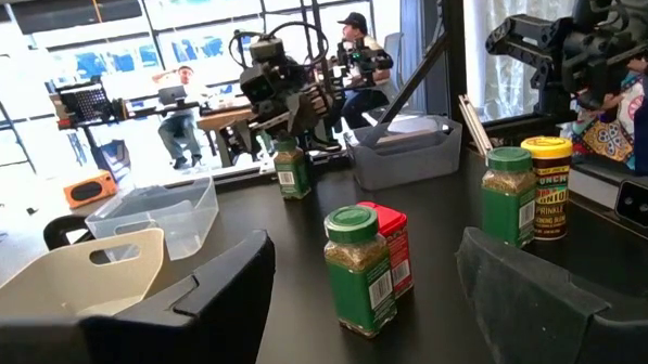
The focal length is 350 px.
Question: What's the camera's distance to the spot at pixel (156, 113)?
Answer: around 320.2 cm

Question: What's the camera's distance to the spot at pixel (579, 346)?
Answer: around 5.9 cm

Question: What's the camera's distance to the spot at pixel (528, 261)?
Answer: around 7.9 cm

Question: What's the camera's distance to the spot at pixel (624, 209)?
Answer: around 42.0 cm

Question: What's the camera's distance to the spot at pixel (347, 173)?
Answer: around 72.7 cm

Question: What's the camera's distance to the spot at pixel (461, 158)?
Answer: around 70.1 cm

